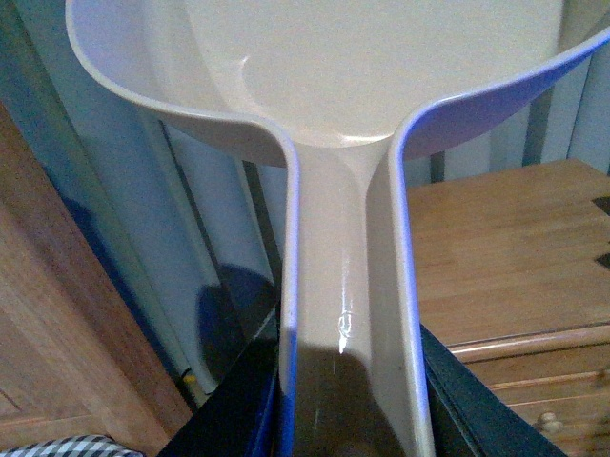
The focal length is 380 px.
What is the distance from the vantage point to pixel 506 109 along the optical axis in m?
0.102

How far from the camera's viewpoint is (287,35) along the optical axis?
18.5 cm

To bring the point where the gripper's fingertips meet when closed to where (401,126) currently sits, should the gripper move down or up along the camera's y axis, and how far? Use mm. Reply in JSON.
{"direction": "up", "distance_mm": 47}

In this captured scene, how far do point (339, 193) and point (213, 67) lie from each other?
120 mm

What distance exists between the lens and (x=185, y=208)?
0.782 meters

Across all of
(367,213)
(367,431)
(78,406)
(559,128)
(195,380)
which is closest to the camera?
(367,431)

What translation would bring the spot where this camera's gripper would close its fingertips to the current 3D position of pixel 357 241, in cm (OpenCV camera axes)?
(0.6, -1.9, 0.5)

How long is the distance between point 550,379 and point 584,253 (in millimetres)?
178

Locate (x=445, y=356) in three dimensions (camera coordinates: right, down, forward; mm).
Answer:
(29, 25, 77)

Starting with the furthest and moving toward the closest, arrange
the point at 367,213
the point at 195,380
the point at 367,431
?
the point at 195,380
the point at 367,213
the point at 367,431

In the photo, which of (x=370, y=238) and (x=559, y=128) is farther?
(x=559, y=128)

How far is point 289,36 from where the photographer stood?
184 mm

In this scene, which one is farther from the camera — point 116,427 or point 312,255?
point 116,427

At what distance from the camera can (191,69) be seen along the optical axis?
0.190 m

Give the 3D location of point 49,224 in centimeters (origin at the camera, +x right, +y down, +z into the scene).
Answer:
(-20.8, -0.7, 30.8)

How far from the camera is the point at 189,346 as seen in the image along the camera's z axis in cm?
93.1

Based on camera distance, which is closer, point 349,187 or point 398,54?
point 349,187

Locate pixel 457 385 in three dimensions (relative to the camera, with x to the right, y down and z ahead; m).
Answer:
(0.029, 0.028, 0.070)

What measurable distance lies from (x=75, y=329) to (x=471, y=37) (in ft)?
1.210

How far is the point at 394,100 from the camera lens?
170 mm

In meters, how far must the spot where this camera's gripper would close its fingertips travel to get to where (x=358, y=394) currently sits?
0.021

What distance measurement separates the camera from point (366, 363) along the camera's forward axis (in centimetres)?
9.1

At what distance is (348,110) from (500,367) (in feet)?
1.341

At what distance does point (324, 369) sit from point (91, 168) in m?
0.734

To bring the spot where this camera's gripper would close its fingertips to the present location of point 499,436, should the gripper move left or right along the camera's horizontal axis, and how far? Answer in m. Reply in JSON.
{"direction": "right", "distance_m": 0.022}

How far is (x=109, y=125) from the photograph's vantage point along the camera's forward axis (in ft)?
2.117

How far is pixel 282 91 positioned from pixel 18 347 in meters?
0.348
